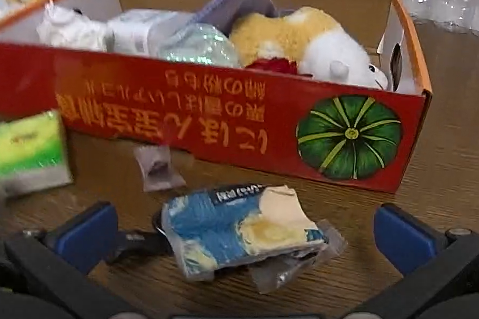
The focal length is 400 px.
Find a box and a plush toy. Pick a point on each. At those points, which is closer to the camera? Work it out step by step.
Box: pixel (262, 121), depth ≈ 22.9 cm
Plush toy: pixel (310, 38), depth ≈ 32.5 cm
Compare the depths: 22.9 < 32.5
Closer to the camera: box
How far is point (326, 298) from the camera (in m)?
0.17
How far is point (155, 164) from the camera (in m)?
0.25
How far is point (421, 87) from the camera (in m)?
0.21
